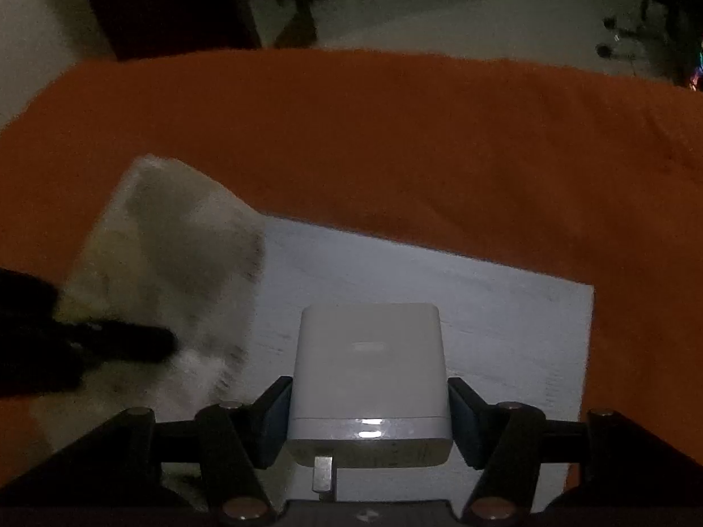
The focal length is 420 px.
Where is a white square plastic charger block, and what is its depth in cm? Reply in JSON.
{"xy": [368, 389], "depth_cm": 12.1}
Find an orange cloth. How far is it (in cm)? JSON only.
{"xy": [680, 202], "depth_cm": 39.7}
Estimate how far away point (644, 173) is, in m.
0.428
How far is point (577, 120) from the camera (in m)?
0.495
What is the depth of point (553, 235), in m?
0.405
